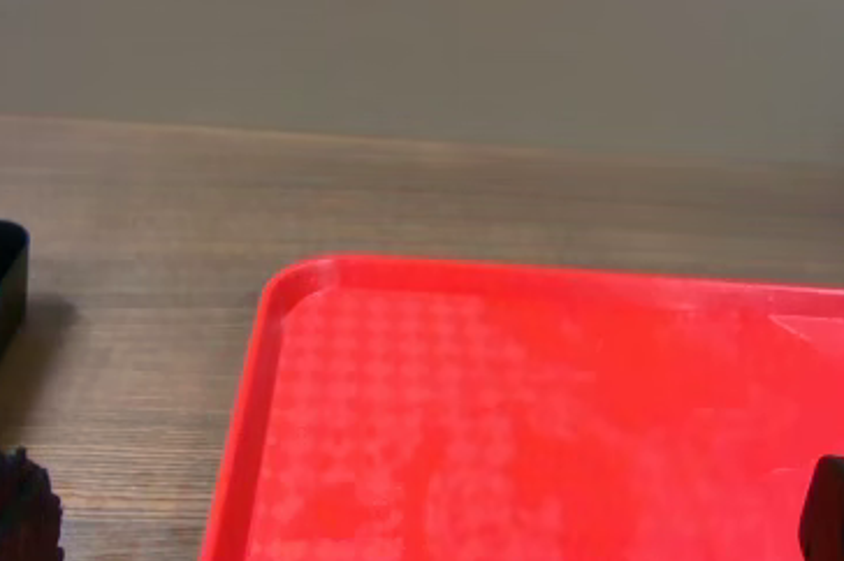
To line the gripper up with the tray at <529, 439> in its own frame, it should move 4 centimeters right and 16 centimeters down.
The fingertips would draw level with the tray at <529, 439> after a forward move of 19 centimeters.
